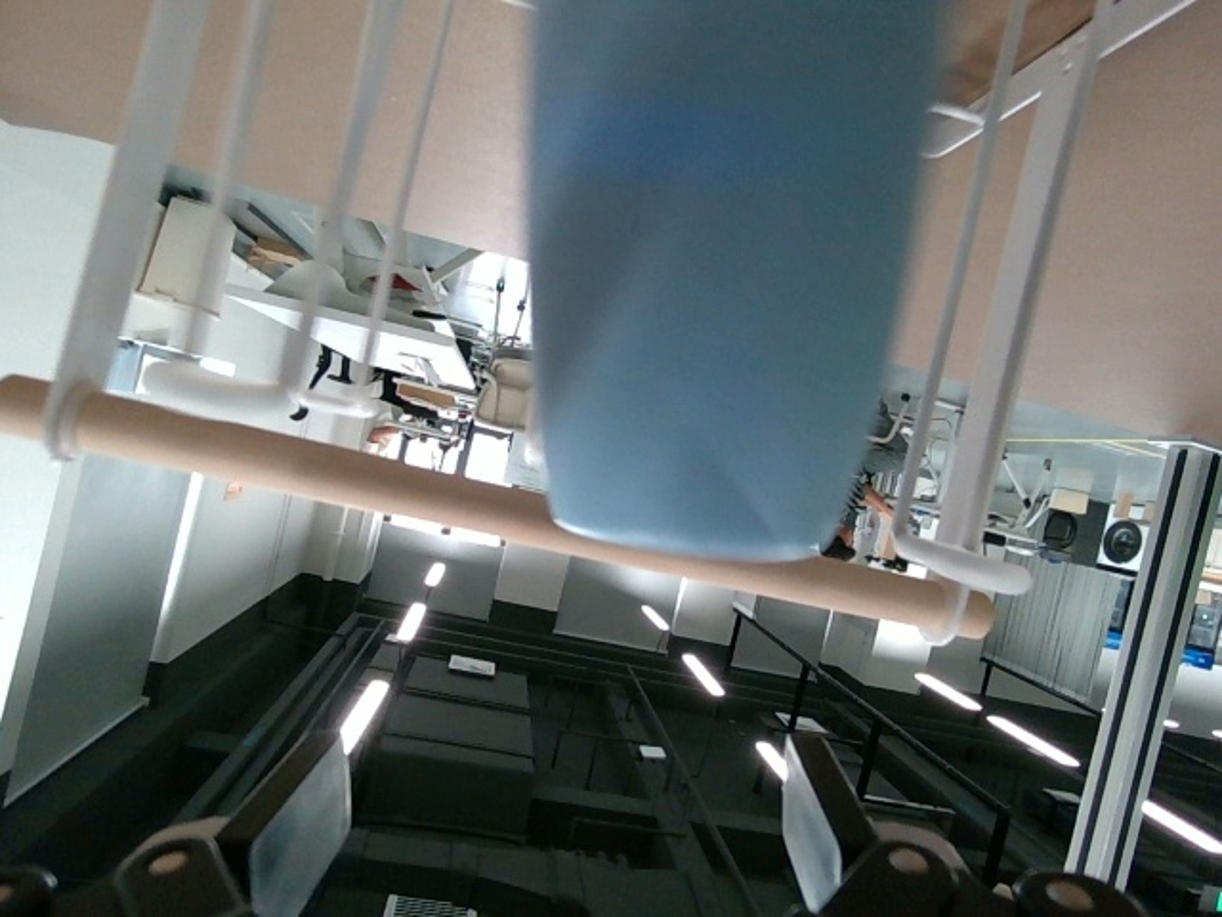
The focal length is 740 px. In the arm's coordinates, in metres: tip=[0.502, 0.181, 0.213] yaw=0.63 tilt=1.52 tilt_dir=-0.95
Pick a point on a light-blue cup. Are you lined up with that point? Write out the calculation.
Light-blue cup: pixel (718, 289)
Spot straight below the gripper: above the image
Gap right in the image ≈ 0.007 m
Gap up in the image ≈ 0.026 m (as if seen from straight overhead; perspective puts the point's pixel below the landing spot)
Image right, in the arm's axes = (cos(yaw), sin(yaw)) = (cos(0.63), sin(0.63)) = (0.808, 0.589)
Image up, in the arm's axes = (-sin(yaw), cos(yaw)) = (-0.589, 0.808)
Move = gap right × image right + gap up × image up = 0.007 × (0.808, 0.589) + 0.026 × (-0.589, 0.808) = (-0.010, 0.025) m
Goal = tip + move = (0.502, 0.181) + (-0.010, 0.025) = (0.492, 0.206) m
Length of the move = √((-0.010)² + 0.025²) = 0.027 m
Lined up (within 0.02 m)? 0.027 ≥ 0.02, so no
